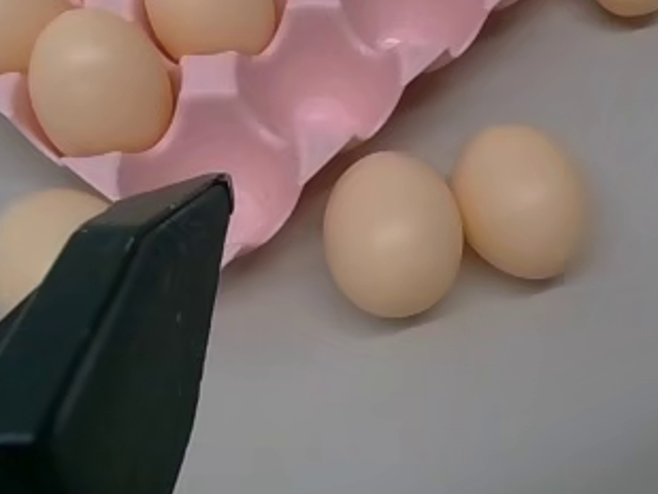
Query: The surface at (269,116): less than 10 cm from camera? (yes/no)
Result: No
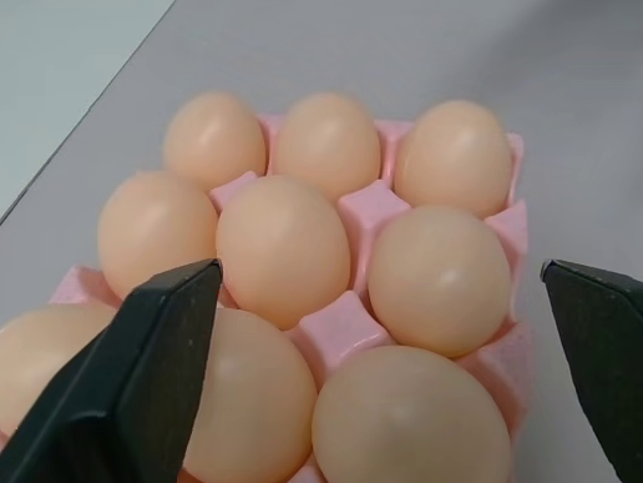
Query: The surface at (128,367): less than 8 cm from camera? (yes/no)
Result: Yes
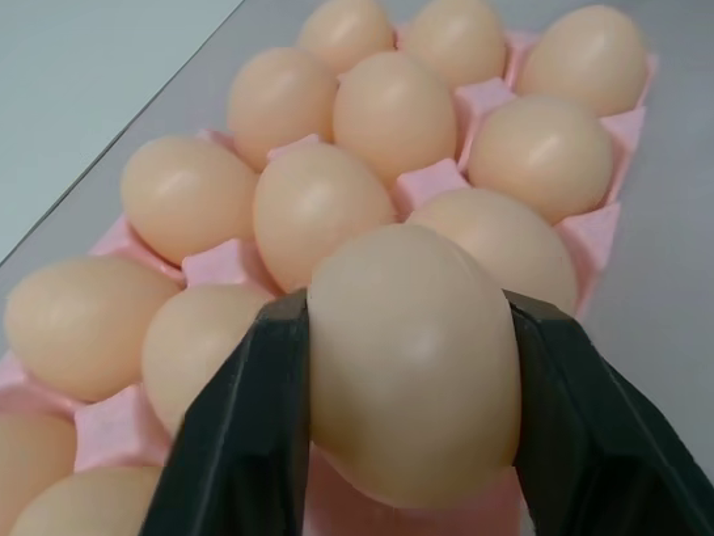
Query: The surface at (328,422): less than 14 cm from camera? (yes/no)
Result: Yes
